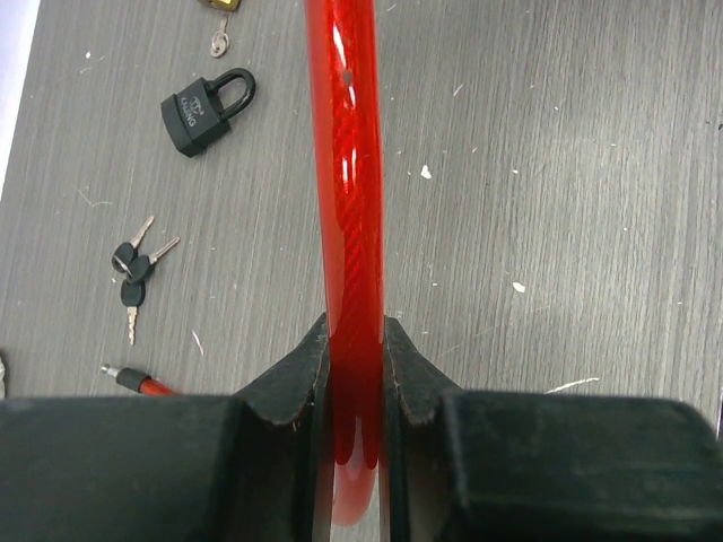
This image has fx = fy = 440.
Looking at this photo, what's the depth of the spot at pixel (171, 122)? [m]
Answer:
0.392
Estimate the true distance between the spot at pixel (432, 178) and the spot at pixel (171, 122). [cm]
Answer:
24.0
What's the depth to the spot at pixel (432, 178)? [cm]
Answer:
32.5
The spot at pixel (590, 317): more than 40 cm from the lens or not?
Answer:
nope
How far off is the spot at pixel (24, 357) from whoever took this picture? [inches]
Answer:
18.6
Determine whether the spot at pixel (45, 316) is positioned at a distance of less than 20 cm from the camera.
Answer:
nope
